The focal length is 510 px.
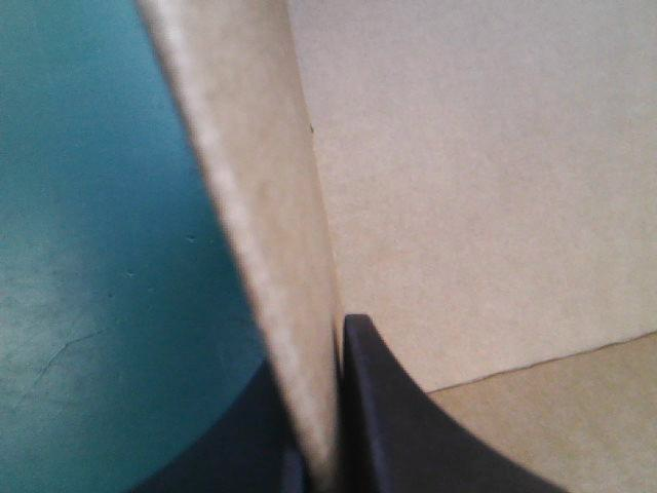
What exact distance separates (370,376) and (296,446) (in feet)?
0.07

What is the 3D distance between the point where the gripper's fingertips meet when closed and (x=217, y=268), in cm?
12.8

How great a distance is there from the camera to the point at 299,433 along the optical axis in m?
0.07

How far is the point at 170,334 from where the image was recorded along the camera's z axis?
0.23 meters

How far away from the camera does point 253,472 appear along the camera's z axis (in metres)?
0.06

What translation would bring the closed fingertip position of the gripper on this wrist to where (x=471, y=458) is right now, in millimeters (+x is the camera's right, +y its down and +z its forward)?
(17, -2, -56)

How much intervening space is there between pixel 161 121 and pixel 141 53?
30 millimetres

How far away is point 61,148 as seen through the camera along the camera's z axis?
221 mm

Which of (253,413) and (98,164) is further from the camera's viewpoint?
(98,164)

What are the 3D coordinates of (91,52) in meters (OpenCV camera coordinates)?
(-0.100, -0.073, 0.221)

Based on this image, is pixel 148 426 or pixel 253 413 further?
pixel 148 426

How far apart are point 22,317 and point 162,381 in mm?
66

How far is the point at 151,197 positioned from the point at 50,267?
2.04 inches

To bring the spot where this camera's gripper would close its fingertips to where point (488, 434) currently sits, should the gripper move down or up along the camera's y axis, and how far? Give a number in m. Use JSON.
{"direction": "down", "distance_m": 0.065}

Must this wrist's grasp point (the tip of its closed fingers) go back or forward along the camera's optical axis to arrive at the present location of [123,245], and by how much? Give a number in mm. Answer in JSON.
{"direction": "forward", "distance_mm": 108}

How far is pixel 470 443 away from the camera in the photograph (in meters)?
0.07

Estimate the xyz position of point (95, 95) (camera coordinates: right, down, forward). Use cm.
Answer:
(-9.9, -5.5, 22.3)

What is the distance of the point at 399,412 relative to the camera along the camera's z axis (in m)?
0.08

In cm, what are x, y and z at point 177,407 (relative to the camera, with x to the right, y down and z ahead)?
(-6.8, 8.7, 23.7)

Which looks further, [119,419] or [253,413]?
[119,419]

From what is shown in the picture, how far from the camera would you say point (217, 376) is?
0.24 meters

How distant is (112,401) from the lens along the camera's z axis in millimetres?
233

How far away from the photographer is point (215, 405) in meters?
0.24

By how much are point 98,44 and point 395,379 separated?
0.663 ft
